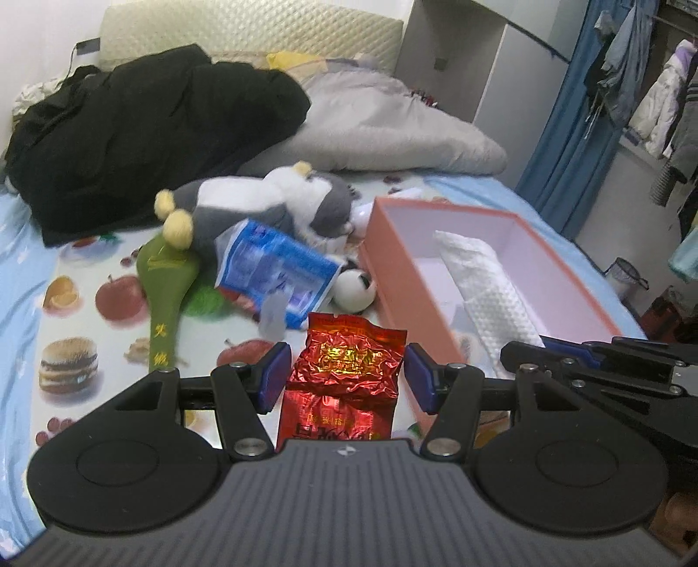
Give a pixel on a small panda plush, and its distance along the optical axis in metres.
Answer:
(356, 290), 0.415 metres

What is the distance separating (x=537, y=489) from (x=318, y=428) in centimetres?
10.1

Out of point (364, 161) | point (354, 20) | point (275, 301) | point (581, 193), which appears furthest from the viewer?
point (581, 193)

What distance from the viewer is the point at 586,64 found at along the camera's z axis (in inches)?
56.36

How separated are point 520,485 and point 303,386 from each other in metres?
0.108

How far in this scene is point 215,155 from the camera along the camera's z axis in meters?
0.518

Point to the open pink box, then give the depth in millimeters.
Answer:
(393, 244), 421 millimeters

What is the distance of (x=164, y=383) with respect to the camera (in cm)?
8.2

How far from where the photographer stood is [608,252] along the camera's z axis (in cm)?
177.9

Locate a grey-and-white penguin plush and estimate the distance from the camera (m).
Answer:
(271,205), 0.459 m

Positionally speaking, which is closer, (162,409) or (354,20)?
(162,409)

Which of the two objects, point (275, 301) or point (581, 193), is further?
point (581, 193)

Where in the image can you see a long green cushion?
(166, 279)

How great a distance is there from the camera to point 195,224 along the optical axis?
0.384 meters

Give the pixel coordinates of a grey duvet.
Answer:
[393,127]

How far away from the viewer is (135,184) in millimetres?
452

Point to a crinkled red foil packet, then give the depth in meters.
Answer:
(345, 362), 0.145 meters

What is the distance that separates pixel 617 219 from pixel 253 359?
242.2cm

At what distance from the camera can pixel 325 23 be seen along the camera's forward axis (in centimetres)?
145.3

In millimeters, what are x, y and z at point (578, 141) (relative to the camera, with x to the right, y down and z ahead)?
(1581, -916, 1707)

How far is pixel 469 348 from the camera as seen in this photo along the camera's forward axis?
15.87 inches

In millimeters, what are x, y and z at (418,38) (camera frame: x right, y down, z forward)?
(443, -1520, 1664)

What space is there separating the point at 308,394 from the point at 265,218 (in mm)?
345
